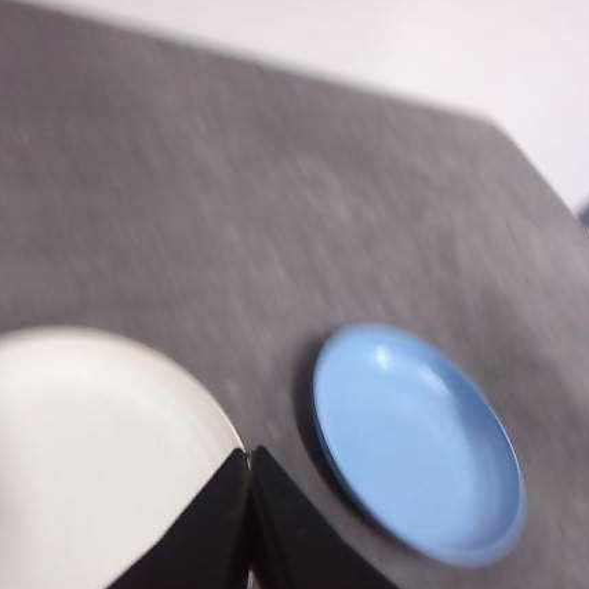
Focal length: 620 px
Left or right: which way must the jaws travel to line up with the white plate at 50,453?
Left.

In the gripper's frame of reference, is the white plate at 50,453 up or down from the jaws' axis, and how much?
128 millimetres down.

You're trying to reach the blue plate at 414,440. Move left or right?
Right.

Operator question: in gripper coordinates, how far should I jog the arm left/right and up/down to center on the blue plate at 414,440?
131 millimetres right, 202 millimetres down.

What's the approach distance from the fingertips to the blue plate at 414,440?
337 millimetres.

